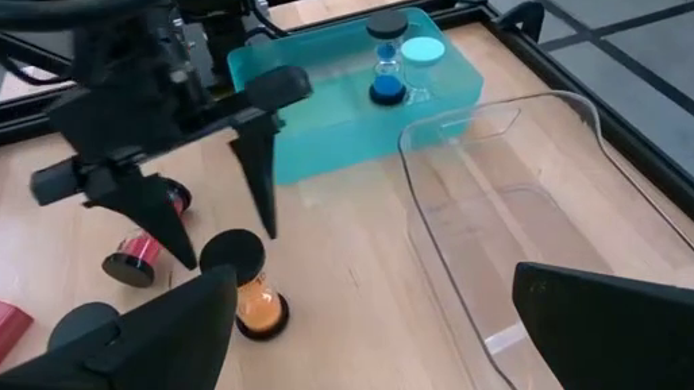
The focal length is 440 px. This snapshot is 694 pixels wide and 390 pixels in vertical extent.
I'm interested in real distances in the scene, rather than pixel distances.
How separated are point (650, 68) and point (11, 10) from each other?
2.286 m

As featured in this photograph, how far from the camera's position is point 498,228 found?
0.423 metres

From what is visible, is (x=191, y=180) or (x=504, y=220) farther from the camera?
(x=191, y=180)

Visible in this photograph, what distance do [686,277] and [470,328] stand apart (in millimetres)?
193

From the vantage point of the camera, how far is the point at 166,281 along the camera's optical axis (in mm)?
412

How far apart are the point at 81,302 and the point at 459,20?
0.603 m

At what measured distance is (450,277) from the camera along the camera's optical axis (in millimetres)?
393

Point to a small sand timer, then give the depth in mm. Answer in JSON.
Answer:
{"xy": [258, 293], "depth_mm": 332}

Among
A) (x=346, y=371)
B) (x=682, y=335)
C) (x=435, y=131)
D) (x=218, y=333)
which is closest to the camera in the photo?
(x=682, y=335)

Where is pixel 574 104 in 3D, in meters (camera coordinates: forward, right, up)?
(0.525, 0.269, 0.107)

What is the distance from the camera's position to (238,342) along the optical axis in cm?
36.8

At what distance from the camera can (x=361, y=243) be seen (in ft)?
1.393

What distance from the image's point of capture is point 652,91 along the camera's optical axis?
5.866 feet

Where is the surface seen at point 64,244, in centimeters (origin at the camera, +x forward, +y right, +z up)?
(45.0, -29.6, -5.2)

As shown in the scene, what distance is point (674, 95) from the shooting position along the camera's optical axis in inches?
69.31

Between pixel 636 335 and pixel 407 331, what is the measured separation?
1.009 ft

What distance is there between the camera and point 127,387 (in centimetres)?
6.1

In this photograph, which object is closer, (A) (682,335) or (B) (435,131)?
(A) (682,335)
